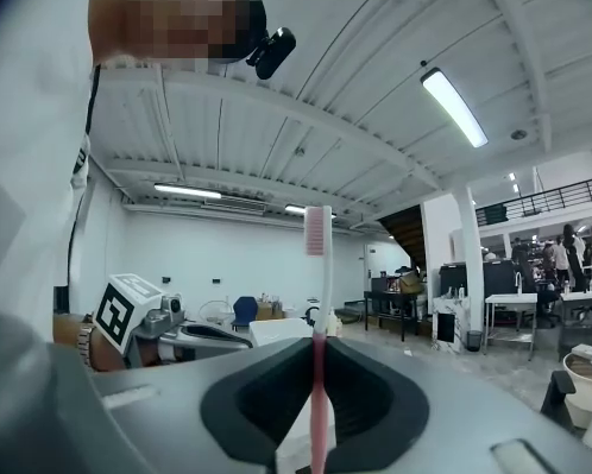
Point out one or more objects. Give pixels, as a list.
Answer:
- pink toothbrush (317, 358)

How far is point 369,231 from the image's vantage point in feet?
17.054

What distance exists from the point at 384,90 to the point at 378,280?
383.0 cm

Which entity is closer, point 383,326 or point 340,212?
point 383,326

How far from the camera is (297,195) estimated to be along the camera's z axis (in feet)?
11.457

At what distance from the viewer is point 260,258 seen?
4.650m

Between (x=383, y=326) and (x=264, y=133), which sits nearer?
(x=264, y=133)

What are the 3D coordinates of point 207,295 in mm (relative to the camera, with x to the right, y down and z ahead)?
(-2134, 1341, 4004)

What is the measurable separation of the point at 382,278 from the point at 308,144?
3.339m

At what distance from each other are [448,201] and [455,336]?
3.637 meters

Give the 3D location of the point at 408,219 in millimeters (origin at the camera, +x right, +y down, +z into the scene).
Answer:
(2821, -500, 4017)

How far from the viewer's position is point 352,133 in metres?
1.873

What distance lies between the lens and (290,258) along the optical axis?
4910 mm

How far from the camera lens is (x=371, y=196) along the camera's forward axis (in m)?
3.759

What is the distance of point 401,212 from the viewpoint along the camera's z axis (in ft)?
13.152

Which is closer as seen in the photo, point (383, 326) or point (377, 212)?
point (383, 326)

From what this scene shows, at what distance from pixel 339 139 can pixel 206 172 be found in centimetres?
222.0

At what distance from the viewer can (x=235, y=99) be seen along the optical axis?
1467 millimetres
